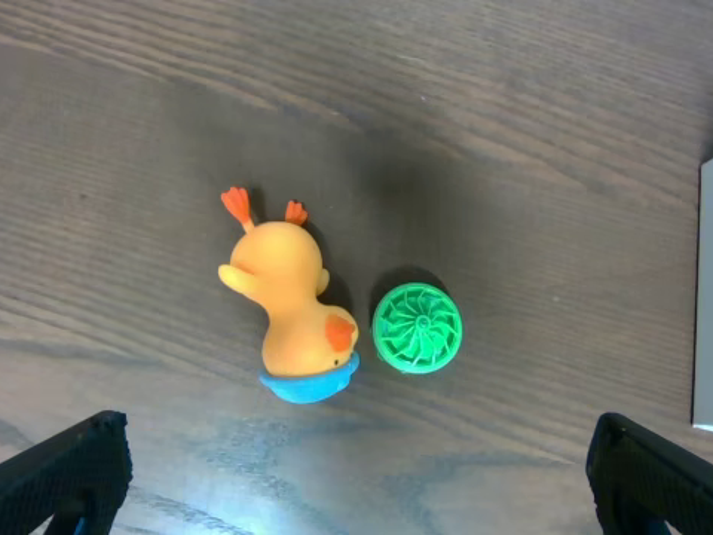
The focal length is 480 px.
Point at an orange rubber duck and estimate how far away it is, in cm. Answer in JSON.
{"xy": [275, 272], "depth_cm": 25.6}
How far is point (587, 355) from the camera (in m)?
0.305
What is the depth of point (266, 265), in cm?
25.7
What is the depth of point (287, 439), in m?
0.278
